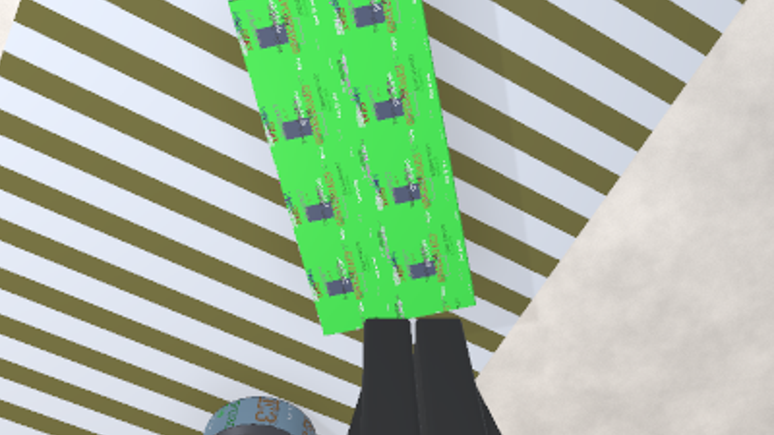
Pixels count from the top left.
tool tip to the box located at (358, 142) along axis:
23 cm
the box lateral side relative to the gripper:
Left
